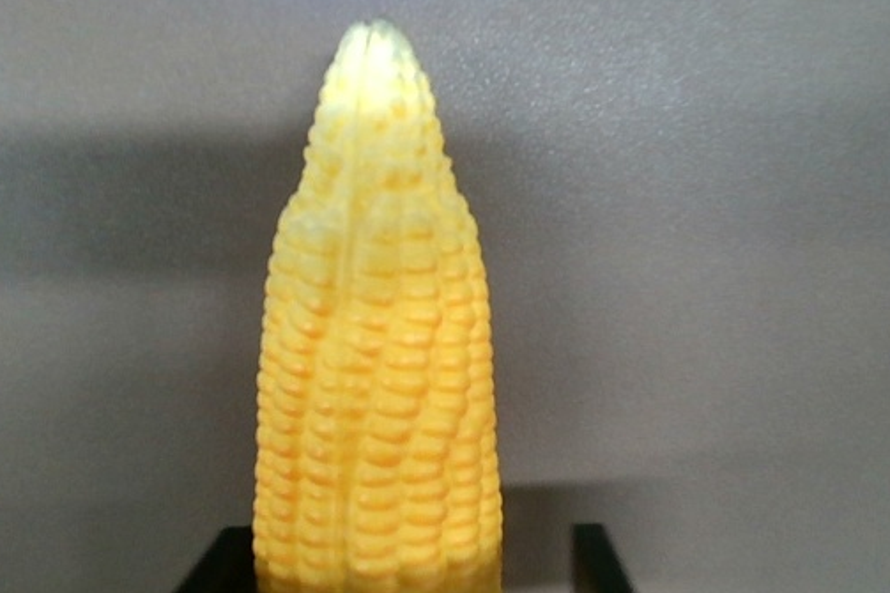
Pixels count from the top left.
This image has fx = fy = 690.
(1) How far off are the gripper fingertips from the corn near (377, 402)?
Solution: 61 mm
